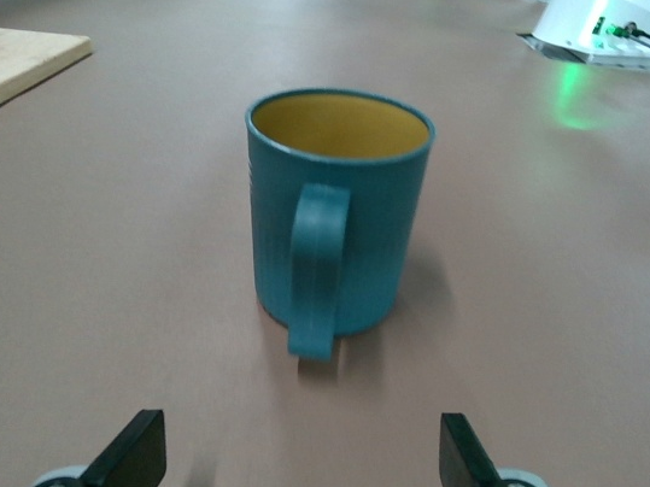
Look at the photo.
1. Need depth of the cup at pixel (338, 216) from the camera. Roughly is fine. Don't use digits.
one hundred sixty-two millimetres
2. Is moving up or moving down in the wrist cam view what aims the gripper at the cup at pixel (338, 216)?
up
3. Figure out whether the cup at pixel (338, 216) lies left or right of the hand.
right
